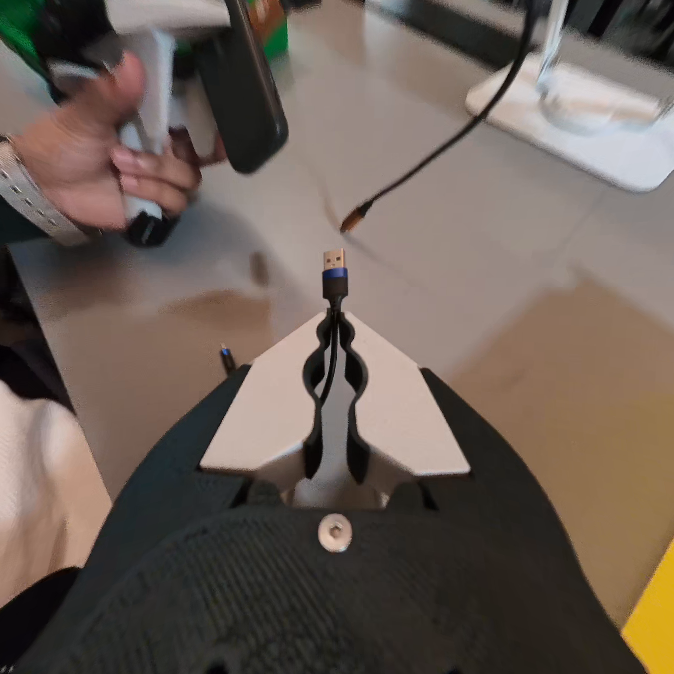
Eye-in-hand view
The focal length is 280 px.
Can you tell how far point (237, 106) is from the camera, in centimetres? 14.7 centimetres.
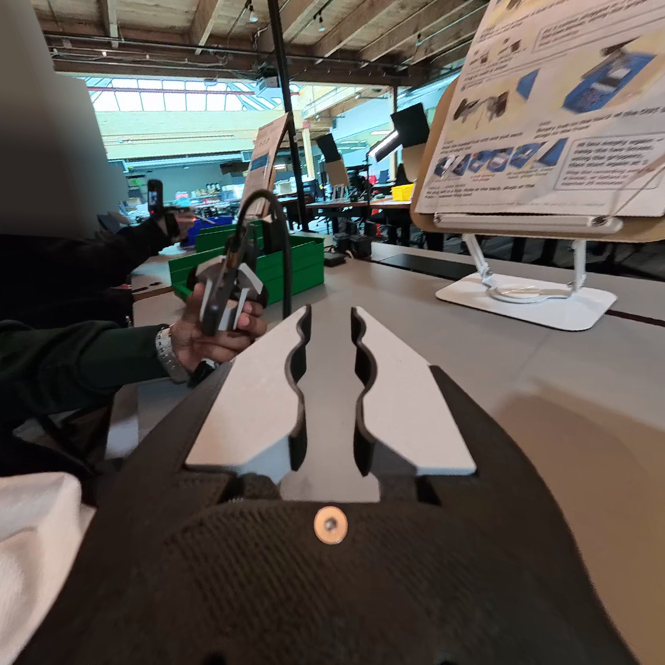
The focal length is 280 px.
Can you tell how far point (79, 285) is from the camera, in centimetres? 90.3 centimetres.
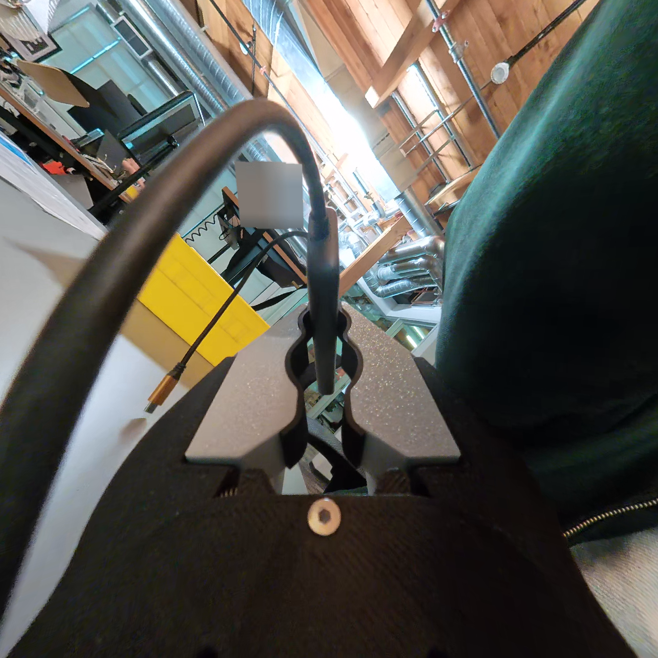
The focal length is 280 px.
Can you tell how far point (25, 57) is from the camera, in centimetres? 220.1 centimetres.
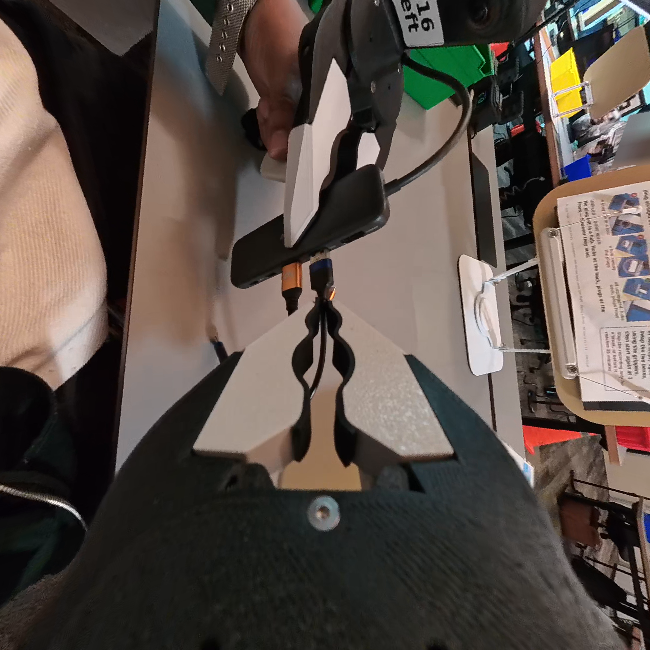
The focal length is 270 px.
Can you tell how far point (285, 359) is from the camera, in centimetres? 9.2 centimetres.
